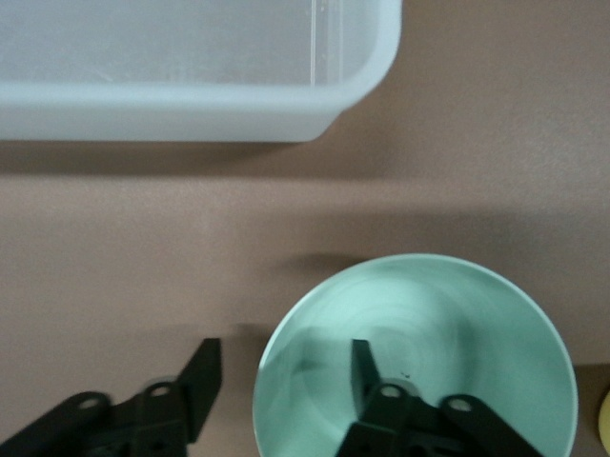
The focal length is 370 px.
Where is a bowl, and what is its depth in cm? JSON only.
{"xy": [457, 314], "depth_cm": 17.3}
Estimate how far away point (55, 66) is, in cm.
16.6
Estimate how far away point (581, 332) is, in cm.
17.7
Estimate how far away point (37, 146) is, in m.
0.168
